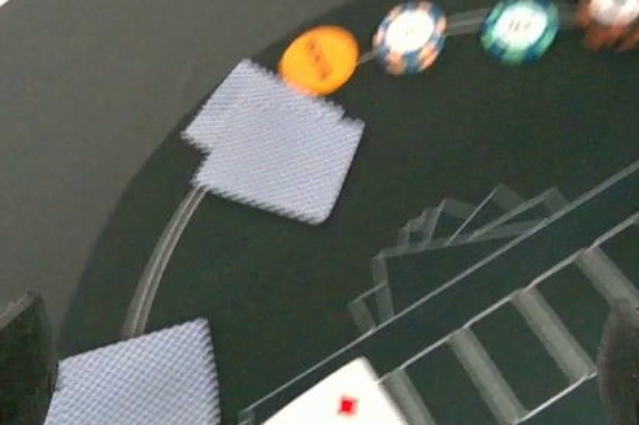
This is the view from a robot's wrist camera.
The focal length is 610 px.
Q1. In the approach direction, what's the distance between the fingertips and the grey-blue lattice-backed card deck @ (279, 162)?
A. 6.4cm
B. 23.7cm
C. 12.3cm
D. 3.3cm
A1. B

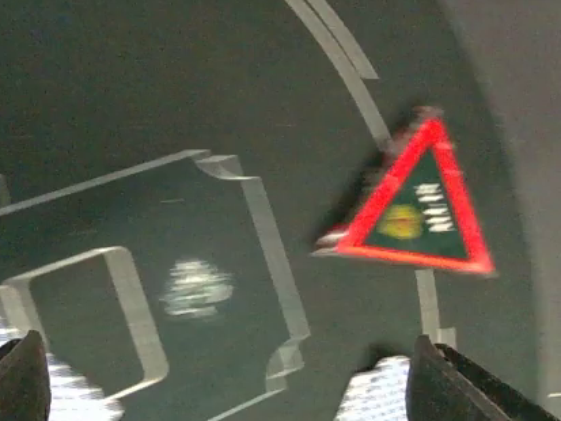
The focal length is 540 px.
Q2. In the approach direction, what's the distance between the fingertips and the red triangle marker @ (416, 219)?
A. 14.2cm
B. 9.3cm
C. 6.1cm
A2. B

